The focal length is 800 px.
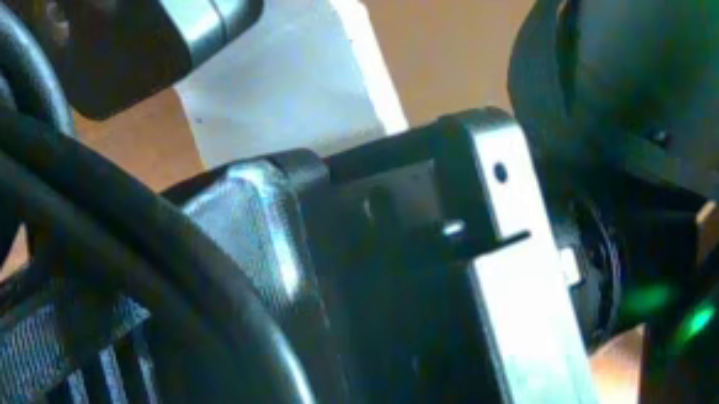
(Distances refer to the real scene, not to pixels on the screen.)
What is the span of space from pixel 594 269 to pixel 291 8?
0.272 ft

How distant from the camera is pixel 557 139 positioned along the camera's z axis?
0.172 meters

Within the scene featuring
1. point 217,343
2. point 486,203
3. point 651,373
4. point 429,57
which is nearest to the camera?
point 217,343

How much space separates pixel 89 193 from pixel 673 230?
0.480 ft

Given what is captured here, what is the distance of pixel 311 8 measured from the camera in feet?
0.450

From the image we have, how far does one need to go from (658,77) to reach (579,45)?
17 millimetres

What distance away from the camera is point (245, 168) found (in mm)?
106

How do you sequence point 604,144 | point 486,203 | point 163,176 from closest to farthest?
1. point 486,203
2. point 604,144
3. point 163,176

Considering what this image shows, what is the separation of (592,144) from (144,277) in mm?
109

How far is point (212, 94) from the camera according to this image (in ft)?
0.506

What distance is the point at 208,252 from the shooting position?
0.089 meters

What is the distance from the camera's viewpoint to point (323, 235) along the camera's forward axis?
12.0 cm

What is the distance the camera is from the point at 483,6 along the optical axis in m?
0.771

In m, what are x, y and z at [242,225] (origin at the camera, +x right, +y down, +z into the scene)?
(-0.015, 0.003, 0.103)

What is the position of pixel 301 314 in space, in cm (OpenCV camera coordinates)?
(-0.8, 1.4, 10.3)

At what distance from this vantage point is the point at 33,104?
0.340 ft

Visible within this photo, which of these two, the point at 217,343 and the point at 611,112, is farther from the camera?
the point at 611,112

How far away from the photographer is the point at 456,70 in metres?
0.809

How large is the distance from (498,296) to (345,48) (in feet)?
0.173

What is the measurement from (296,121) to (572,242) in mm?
61

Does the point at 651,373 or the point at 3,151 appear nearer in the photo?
the point at 3,151

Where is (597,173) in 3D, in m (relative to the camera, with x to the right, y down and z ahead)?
(0.050, -0.006, 0.174)

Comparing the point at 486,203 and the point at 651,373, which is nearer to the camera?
the point at 486,203
